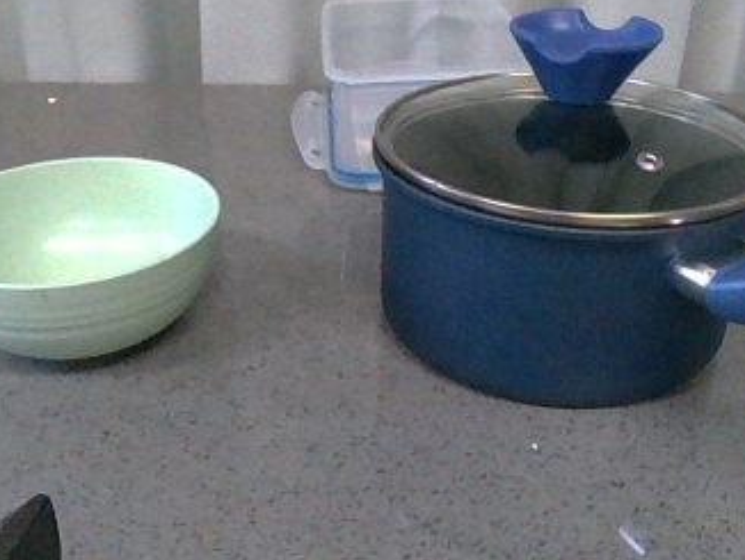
**Question:** For my lab report, what is the width of the blue handle @ (x=581, y=60) in centimeters?
**Answer:** 4.6 cm

